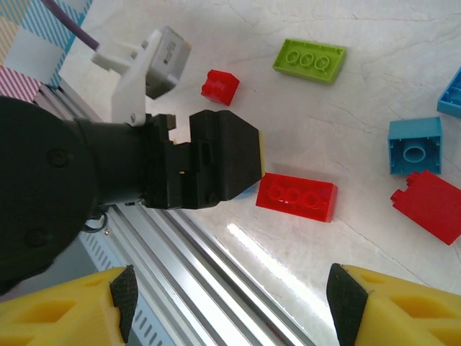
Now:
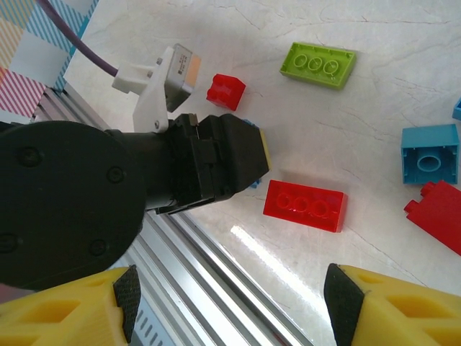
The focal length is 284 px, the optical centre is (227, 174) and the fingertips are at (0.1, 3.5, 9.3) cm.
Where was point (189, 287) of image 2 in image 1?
[186, 284]
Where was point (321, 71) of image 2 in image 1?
[313, 66]
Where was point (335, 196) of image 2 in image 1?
[325, 187]
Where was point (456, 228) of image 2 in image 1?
[438, 215]
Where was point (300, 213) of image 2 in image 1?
[291, 204]
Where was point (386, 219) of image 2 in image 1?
[374, 208]
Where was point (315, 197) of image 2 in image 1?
[306, 188]
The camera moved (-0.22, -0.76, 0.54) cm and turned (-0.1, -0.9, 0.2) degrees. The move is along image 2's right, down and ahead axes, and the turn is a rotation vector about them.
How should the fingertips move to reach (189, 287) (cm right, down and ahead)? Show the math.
Same point in image 1: (186, 284)
Lens distortion: small
Corrected for the turn = (186, 284) rotated by (0.1, 0.9, -0.2) degrees = (191, 283)
Shift in y = 283 − 287 = -4 px, too small to triangulate
Estimated depth ≈ 31.0 cm
Right of the camera ≈ -4.2 cm
Down from the camera ≈ 12.5 cm
Offset = (right, down, depth) − fingertips = (-4.2, 12.5, 31.0) − (0.1, 3.5, 9.3) = (-4.3, 9.0, 21.7) cm
Between the fingers? no
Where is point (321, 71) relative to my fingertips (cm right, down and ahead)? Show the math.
Same point in image 1: (313, 66)
Lens distortion: small
Corrected for the turn = (313, 66) rotated by (0.1, 0.9, -0.2) degrees = (318, 65)
Shift in y = 65 − 71 = -6 px, too small to triangulate
Estimated depth ≈ 26.0 cm
Right of the camera = (x − centre x) × depth ÷ focal length = (321 − 227) × 26.0 ÷ 284 = 8.6 cm
Down from the camera = (y − centre y) × depth ÷ focal length = (71 − 174) × 26.0 ÷ 284 = -9.4 cm
Offset = (right, down, depth) − fingertips = (8.6, -9.4, 26.0) − (0.1, 3.5, 9.3) = (8.5, -12.9, 16.7) cm
Between the fingers? no
